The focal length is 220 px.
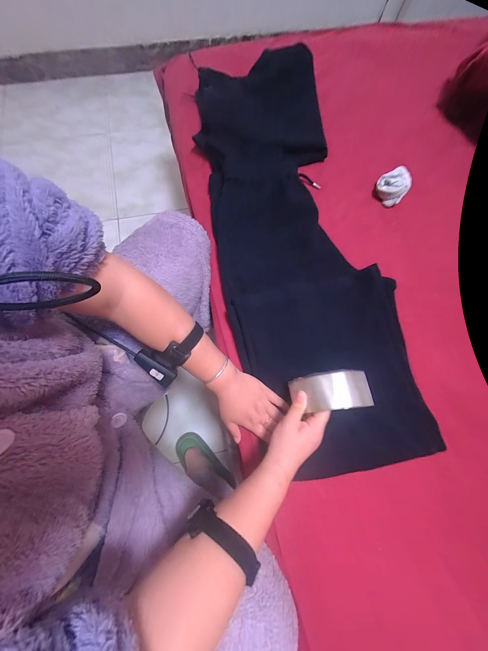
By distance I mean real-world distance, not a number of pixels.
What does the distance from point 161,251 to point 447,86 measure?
2.634 ft

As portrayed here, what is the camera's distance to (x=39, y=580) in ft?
0.549

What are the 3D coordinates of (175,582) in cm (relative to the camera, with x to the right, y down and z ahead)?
(-7.0, 26.1, 22.4)

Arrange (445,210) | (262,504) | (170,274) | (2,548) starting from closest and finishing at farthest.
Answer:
1. (2,548)
2. (262,504)
3. (170,274)
4. (445,210)

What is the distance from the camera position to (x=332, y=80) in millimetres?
564

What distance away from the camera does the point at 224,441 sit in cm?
78.6

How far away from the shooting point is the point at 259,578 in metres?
0.325

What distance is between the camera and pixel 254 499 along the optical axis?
28.1cm

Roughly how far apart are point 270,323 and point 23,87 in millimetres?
1659

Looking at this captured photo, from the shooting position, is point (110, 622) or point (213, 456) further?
point (213, 456)

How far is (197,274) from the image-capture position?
45.7 centimetres

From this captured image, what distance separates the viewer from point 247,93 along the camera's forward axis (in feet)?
1.559

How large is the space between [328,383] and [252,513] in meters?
0.196

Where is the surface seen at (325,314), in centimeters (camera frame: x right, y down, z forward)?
(16.1, -2.1, 43.3)

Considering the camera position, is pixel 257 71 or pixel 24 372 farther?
pixel 257 71

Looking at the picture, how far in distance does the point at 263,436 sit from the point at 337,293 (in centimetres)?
29.9

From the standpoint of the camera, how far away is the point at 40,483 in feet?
0.599

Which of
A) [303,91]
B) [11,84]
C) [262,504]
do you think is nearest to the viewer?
[262,504]

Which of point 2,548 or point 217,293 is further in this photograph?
point 217,293

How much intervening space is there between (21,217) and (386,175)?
627mm

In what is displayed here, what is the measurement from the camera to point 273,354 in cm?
47.3

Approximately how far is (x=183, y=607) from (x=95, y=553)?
0.538ft

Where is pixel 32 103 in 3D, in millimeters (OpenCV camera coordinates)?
(-987, -1036, 1032)
